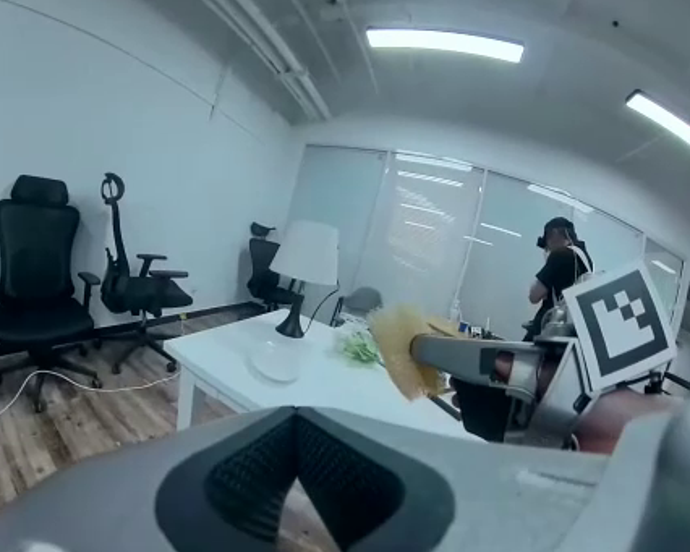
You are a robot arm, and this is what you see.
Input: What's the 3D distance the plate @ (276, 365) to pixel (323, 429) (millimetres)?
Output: around 484 millimeters
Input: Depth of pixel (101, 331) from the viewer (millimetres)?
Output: around 1217 millimeters
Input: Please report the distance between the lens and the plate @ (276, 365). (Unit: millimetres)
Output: around 521 millimeters
